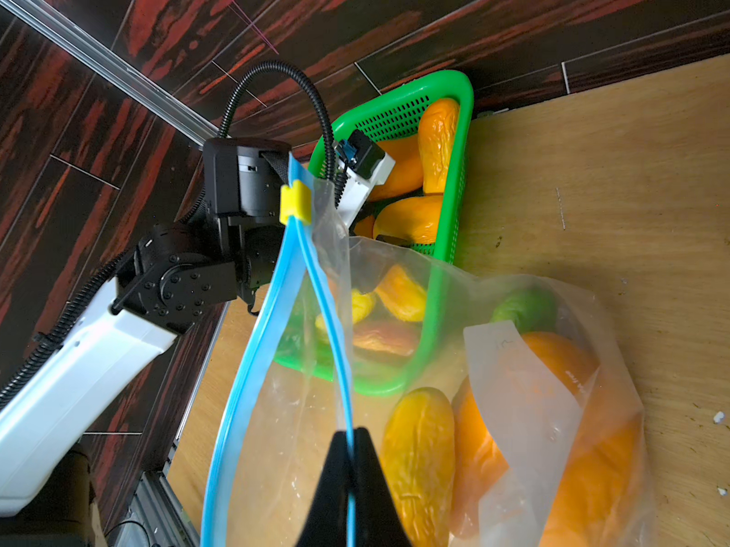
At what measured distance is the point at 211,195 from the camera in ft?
0.770

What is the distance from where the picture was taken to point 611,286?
302 millimetres

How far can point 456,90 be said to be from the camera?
371 mm

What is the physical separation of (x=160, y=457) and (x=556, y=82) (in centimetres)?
101.4

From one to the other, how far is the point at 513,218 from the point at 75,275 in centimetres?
76.8

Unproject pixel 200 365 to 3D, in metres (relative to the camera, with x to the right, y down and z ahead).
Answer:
(-0.426, 0.222, 0.762)

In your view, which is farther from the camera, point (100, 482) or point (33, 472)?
point (100, 482)

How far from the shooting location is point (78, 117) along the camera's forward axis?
1.776 ft

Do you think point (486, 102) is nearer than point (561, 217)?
No

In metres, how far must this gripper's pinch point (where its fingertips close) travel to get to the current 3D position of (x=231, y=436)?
0.056

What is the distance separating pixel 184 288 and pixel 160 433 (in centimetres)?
68.2

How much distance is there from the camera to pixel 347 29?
378 millimetres

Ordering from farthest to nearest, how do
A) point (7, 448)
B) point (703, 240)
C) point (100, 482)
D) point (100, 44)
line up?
point (100, 482) > point (100, 44) > point (703, 240) > point (7, 448)

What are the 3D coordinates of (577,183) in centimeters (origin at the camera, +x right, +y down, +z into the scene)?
(22.8, -9.1, 34.9)

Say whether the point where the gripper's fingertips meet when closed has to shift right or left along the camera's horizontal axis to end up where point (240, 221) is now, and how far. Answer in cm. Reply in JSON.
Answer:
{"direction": "left", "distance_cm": 9.6}

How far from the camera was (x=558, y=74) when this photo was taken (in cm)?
37.4

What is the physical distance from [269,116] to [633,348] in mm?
628

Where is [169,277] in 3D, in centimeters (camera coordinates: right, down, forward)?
(-14.9, 0.3, 22.3)

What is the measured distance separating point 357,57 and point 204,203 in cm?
30.2

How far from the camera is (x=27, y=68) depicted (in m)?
0.486

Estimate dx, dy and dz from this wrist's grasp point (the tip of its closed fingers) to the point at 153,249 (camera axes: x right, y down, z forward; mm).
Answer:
(-160, -68, 133)

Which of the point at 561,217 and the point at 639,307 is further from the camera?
the point at 561,217

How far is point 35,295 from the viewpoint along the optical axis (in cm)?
52.0

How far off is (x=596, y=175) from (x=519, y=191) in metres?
0.072

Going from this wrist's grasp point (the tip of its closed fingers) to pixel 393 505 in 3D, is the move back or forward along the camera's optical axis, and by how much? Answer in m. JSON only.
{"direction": "back", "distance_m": 0.028}

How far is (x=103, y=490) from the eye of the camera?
2.058 feet

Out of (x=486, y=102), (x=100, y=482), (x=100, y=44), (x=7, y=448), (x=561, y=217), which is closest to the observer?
(x=7, y=448)
